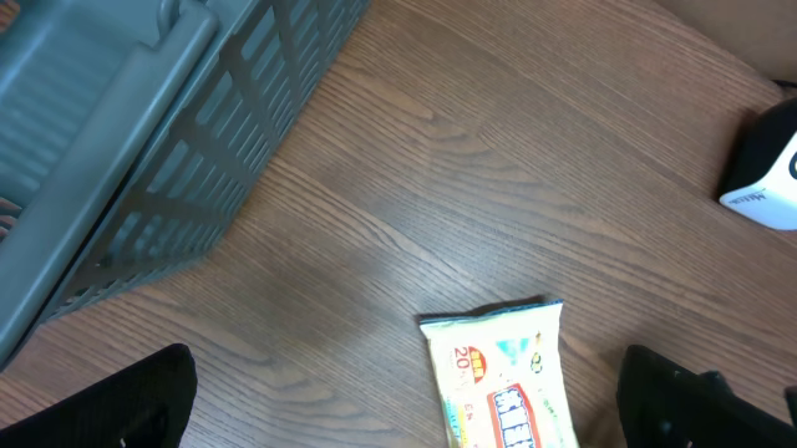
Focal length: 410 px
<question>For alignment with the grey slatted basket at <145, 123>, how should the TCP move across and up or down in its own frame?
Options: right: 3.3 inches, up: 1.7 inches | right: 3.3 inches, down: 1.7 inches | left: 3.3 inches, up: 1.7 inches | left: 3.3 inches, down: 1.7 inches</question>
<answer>left: 3.3 inches, up: 1.7 inches</answer>
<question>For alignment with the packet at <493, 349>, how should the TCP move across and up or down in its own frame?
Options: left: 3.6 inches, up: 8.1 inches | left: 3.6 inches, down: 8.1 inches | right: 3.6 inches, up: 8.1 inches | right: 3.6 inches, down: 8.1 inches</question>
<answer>right: 3.6 inches, down: 8.1 inches</answer>
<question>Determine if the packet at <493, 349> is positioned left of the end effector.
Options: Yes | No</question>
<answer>No</answer>
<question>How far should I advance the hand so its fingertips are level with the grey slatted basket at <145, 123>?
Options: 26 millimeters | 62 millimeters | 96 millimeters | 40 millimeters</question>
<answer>62 millimeters</answer>
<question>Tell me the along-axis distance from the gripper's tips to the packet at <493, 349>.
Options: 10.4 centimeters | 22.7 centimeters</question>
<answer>22.7 centimeters</answer>
